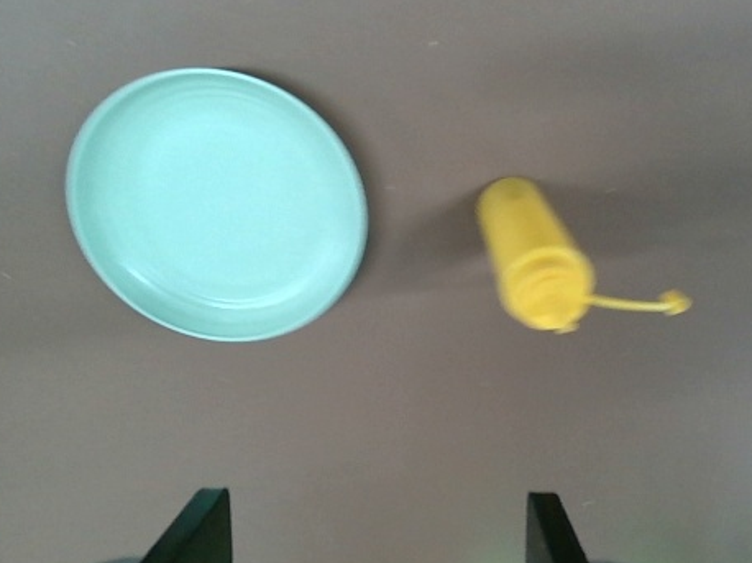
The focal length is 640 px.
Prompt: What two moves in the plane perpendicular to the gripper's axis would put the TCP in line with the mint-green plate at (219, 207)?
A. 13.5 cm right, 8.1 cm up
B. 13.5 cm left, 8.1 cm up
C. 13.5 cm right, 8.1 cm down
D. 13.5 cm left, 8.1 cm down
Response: B

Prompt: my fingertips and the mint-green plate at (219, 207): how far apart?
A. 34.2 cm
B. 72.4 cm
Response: A

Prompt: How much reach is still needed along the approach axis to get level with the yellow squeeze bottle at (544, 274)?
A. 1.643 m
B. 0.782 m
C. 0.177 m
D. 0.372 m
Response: C

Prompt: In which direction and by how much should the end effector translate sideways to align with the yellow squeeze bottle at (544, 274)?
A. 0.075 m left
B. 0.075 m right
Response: B

